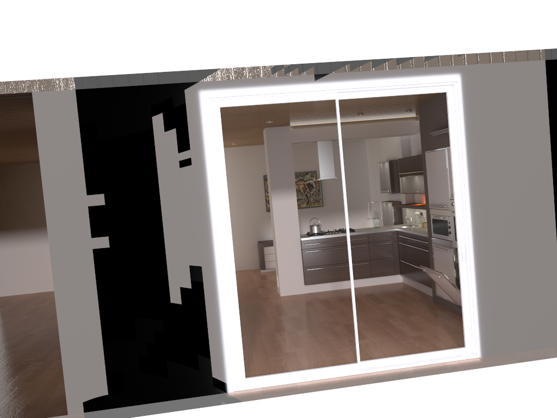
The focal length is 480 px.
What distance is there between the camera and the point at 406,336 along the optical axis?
5.29 metres

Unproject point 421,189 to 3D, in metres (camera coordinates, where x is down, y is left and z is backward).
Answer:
(-0.30, -2.18, -7.38)

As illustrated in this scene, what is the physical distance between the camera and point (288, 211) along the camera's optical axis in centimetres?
771

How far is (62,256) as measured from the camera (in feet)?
13.2

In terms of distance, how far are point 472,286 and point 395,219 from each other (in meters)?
4.27

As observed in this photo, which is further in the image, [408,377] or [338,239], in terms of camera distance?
[338,239]

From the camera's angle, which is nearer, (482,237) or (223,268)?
(223,268)

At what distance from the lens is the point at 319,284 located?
7.82 meters

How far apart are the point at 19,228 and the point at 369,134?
7.37 meters

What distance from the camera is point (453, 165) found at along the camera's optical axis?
446 cm

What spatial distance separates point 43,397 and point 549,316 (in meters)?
4.81

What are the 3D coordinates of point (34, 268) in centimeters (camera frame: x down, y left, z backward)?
(123, 510, -1008)

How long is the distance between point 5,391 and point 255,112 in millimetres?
4031

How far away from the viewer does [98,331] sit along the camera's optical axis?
4.07 m

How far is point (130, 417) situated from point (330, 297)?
12.7ft

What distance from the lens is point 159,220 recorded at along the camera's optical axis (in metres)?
4.10

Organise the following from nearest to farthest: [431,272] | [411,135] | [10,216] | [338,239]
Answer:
[431,272] < [338,239] < [411,135] < [10,216]

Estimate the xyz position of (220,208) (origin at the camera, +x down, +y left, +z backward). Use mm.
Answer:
(-2, 502, -4177)

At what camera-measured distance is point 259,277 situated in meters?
9.53

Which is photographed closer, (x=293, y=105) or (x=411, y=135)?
(x=293, y=105)

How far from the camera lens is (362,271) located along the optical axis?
7817 mm

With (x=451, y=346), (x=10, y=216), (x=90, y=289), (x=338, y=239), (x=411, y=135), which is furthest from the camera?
(x=10, y=216)

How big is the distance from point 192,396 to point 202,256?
122 cm
